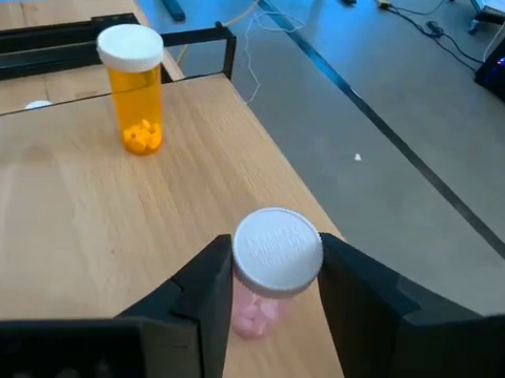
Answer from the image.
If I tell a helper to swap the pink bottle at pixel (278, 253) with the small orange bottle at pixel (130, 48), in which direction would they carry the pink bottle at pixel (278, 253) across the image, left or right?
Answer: Left
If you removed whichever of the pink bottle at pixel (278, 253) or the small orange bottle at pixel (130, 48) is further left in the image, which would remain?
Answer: The pink bottle
